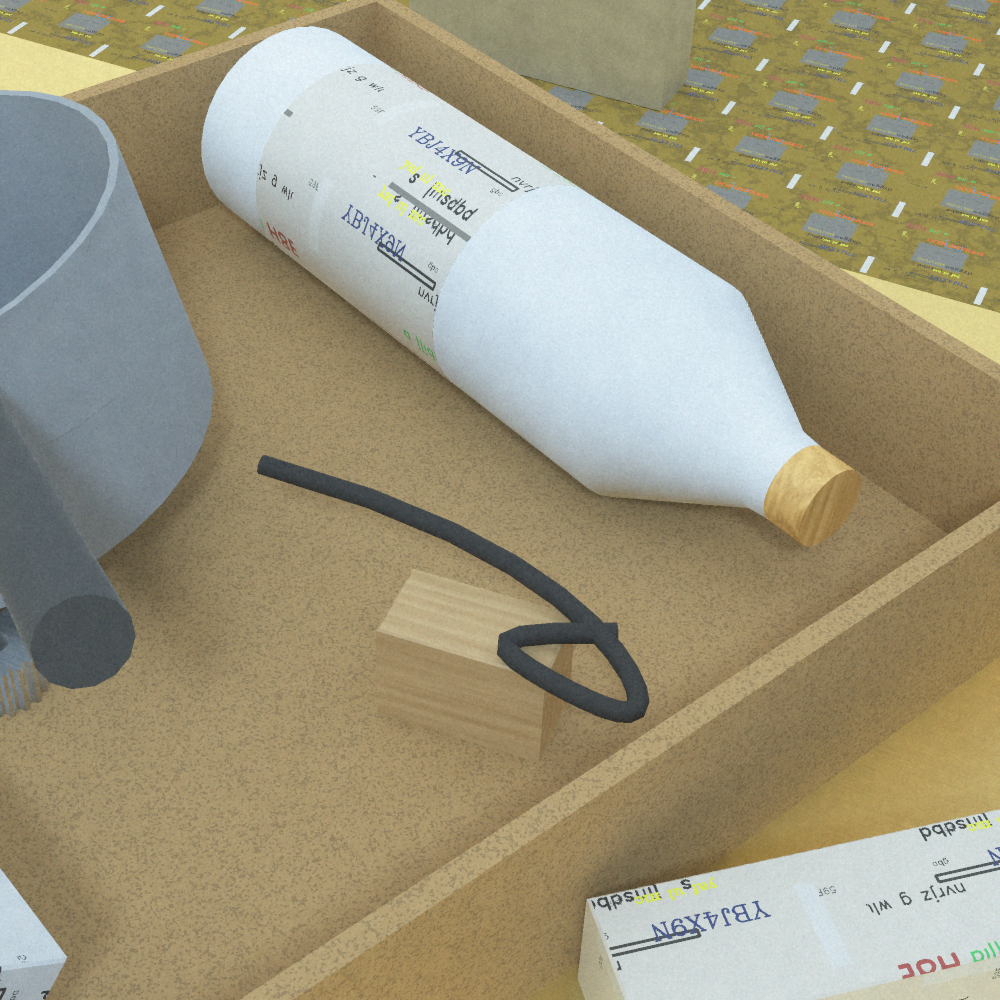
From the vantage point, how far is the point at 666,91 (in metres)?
2.716

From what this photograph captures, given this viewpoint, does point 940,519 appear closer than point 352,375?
Yes

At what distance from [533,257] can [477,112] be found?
165 mm

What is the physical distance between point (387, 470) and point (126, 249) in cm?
14.6

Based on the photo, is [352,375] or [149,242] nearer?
[149,242]

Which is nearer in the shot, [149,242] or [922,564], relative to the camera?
[922,564]

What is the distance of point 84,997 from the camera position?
48.4 cm

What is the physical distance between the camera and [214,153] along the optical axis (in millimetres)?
722

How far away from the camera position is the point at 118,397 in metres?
0.549

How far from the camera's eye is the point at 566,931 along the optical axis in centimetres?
48.5

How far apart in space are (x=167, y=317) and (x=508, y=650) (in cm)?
16.1

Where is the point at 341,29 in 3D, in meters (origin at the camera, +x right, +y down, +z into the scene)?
(-0.070, -0.208, 0.777)

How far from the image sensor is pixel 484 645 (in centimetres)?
53.5

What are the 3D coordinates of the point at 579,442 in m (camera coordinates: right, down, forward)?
(0.027, -0.020, 0.602)

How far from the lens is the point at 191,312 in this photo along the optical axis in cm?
72.4

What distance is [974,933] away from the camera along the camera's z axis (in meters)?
0.466

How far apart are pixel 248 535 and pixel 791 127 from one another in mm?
2228

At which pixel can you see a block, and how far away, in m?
(464,666), 0.535 m
